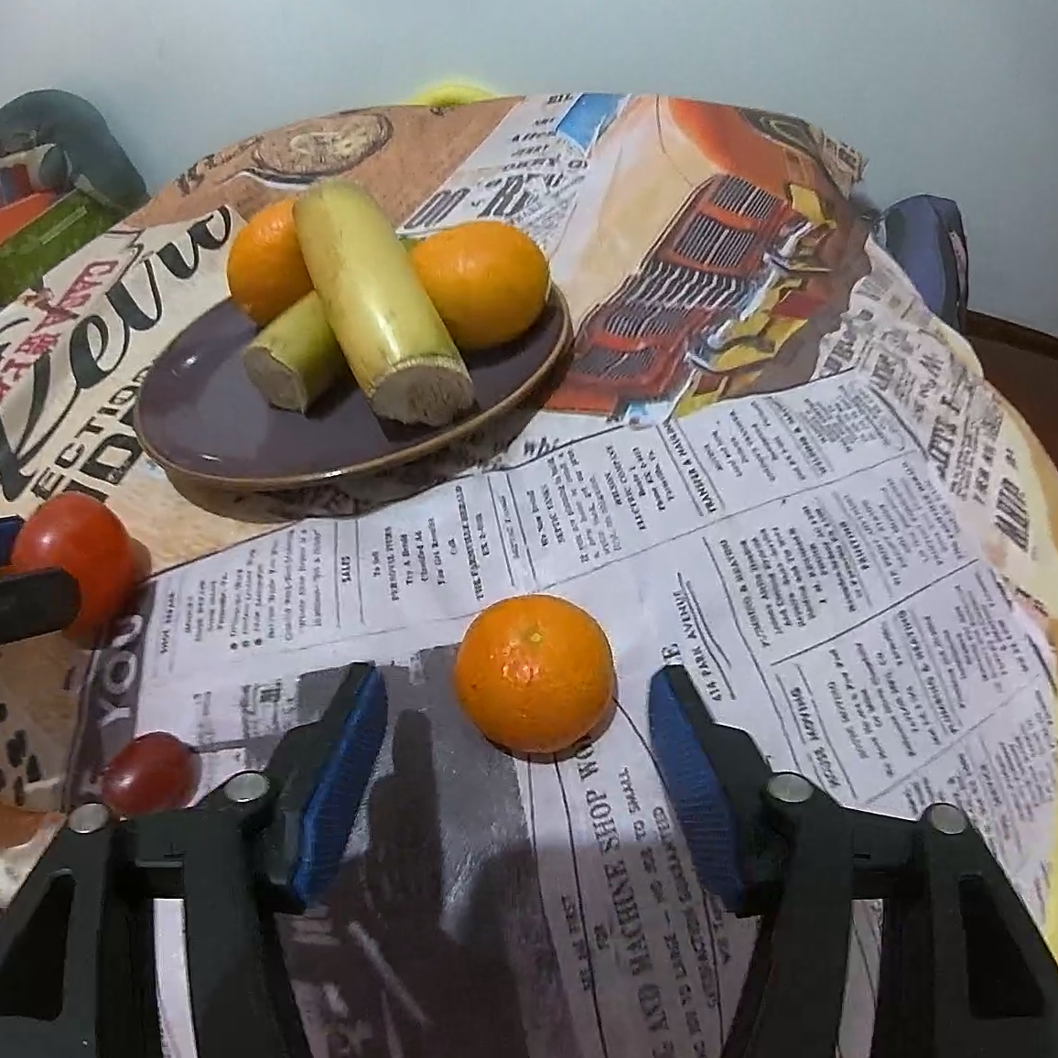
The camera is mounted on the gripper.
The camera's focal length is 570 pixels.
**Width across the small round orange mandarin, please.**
36 mm

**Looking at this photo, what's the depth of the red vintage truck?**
230 mm

